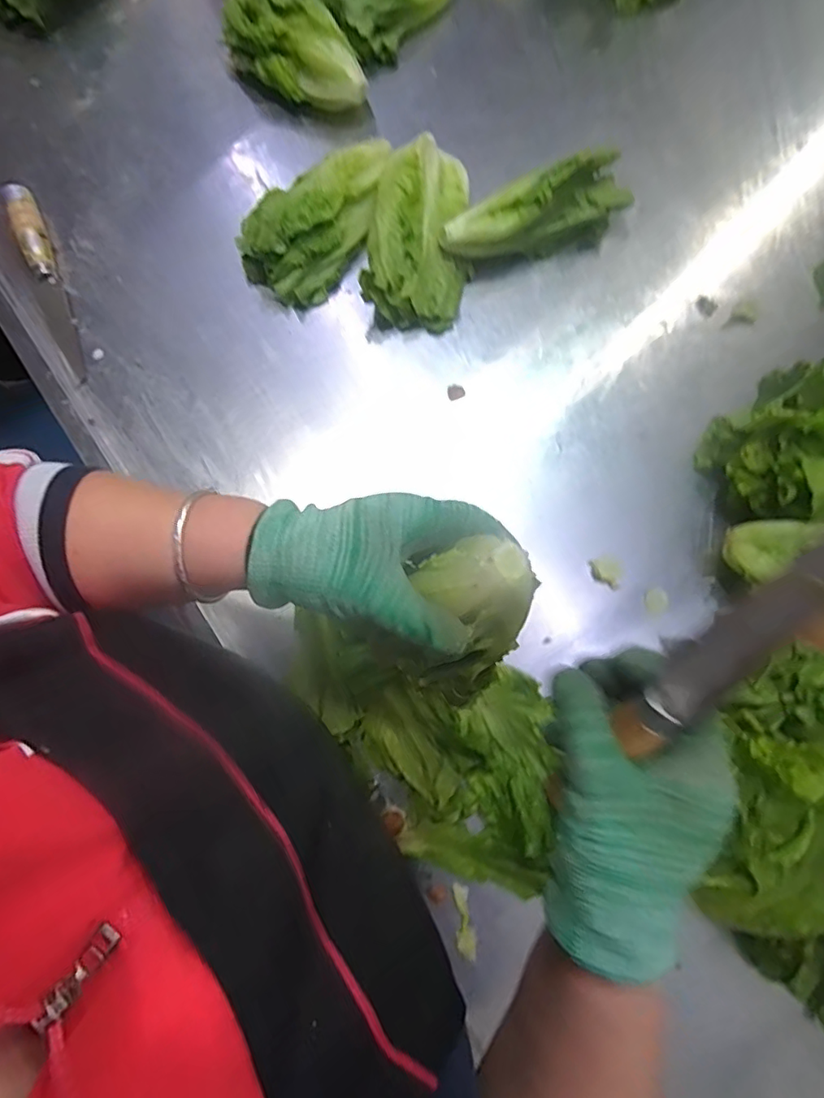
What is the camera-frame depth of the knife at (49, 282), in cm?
52.9
